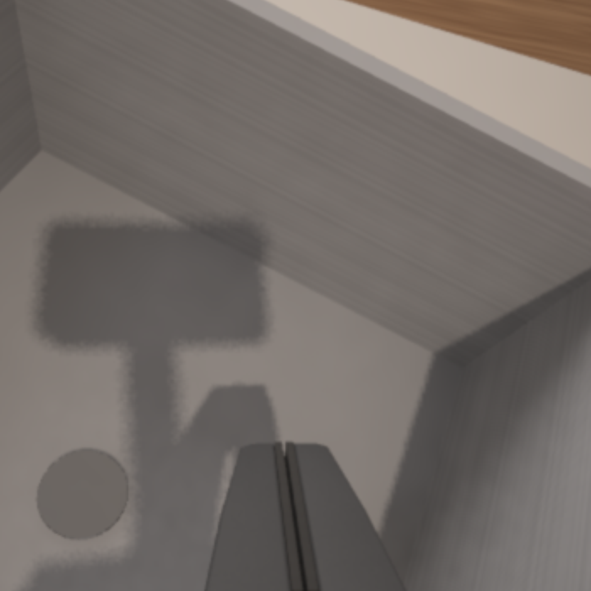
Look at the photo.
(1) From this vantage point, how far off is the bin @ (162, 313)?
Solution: 17.7 cm.
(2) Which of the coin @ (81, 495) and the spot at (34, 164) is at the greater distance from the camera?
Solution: The spot at (34, 164).
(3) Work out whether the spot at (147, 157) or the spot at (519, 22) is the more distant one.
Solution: The spot at (519, 22).
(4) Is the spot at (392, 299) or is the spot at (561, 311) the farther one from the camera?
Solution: The spot at (392, 299).
